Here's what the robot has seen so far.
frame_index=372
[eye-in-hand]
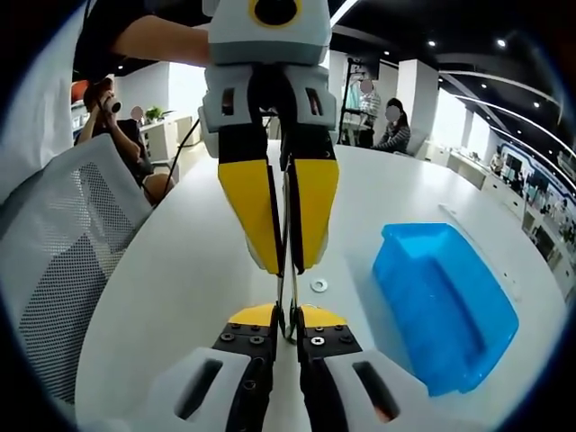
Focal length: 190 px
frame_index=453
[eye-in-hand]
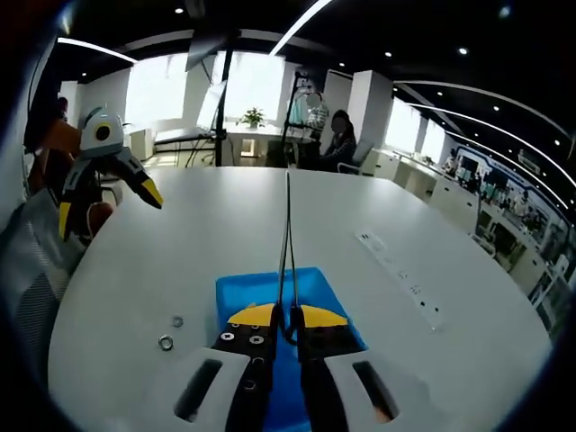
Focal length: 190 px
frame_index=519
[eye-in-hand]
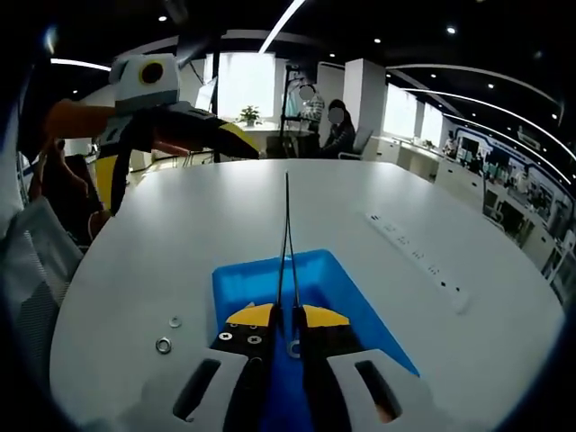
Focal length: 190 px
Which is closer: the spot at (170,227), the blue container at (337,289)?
Pretty sure it's the blue container at (337,289).

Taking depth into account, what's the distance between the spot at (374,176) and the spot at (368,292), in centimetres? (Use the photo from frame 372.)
The distance is about 33.9 centimetres.

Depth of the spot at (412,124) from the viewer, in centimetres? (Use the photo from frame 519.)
Roughly 412.8 centimetres from the viewpoint.

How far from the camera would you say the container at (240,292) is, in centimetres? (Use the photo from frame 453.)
The depth is 19.6 centimetres.

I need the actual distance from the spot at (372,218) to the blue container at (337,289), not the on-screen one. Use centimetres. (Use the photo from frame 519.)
They're about 23.9 centimetres apart.

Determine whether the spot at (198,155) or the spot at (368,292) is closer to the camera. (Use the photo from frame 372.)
Closer: the spot at (368,292)

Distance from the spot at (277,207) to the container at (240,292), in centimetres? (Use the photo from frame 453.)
Best guess: 28.4 centimetres.

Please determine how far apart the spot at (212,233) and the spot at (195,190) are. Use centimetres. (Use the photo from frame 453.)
Best guess: 21.5 centimetres.

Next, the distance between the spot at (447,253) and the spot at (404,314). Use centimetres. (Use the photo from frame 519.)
That's roughly 20.3 centimetres.

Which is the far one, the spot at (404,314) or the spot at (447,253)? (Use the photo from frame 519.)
It's the spot at (447,253).

